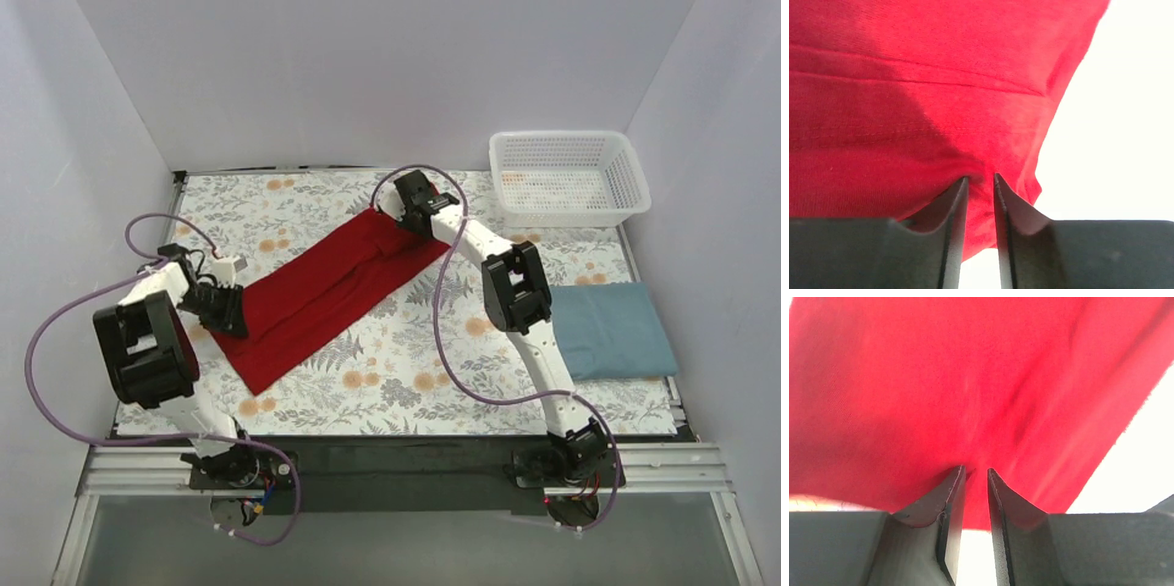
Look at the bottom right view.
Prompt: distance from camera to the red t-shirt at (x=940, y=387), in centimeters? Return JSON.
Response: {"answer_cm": 11.7}

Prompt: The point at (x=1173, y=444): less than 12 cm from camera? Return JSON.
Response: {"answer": false}

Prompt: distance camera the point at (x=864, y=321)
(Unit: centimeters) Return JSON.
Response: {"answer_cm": 9.5}

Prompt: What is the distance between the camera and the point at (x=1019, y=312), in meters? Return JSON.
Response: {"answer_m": 0.116}

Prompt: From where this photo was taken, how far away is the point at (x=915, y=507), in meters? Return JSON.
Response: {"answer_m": 0.083}

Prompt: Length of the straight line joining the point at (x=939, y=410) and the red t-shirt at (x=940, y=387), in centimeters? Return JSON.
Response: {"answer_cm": 1.2}

